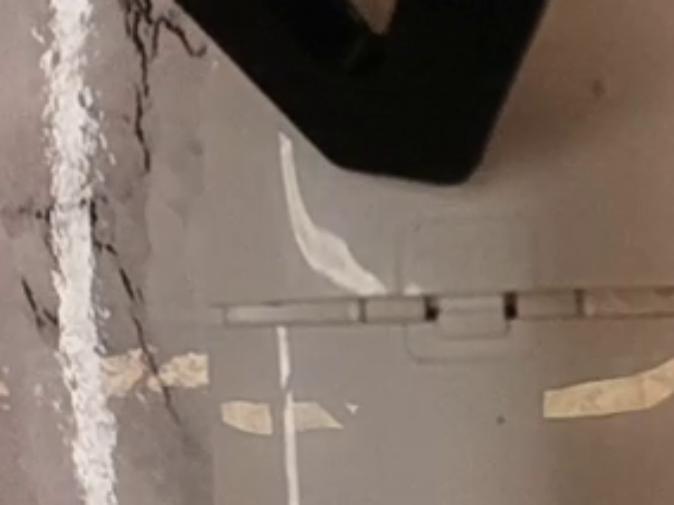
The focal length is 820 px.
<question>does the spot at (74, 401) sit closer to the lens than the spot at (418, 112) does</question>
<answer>no</answer>
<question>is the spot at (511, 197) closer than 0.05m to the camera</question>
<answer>no</answer>
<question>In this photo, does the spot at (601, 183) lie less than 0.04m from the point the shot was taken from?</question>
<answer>no</answer>
